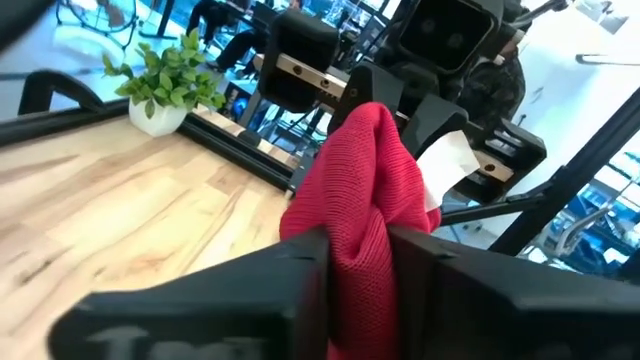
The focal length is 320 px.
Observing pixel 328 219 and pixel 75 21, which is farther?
pixel 75 21

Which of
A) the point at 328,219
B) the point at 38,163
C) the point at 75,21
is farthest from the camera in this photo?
the point at 75,21

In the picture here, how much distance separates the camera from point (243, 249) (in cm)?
42.5

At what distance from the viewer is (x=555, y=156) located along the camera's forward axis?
3466 millimetres

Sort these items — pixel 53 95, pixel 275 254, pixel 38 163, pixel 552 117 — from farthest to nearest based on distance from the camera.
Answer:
pixel 552 117 → pixel 53 95 → pixel 38 163 → pixel 275 254

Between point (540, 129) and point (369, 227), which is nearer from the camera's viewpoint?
point (369, 227)

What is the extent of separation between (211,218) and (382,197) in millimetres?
381

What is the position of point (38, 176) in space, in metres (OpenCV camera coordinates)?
(-0.312, -0.008, 0.352)

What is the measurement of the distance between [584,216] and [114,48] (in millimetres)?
5023

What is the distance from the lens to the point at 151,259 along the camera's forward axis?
1.114 ft

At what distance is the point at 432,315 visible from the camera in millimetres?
66

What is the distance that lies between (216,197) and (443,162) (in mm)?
407

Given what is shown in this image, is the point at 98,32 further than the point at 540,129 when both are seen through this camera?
No

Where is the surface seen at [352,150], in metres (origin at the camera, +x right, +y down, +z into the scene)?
(0.009, -0.010, 0.101)

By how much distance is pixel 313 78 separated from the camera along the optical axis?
21.5cm

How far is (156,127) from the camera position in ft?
1.708

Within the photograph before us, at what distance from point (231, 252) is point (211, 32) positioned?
149.43 inches

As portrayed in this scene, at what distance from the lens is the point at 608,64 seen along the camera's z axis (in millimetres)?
3239

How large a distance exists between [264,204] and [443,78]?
0.394m

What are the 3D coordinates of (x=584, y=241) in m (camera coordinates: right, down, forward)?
(2.753, 0.610, 3.360)

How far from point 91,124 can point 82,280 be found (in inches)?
11.53

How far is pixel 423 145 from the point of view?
17.2 cm

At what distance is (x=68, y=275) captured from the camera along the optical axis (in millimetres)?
281
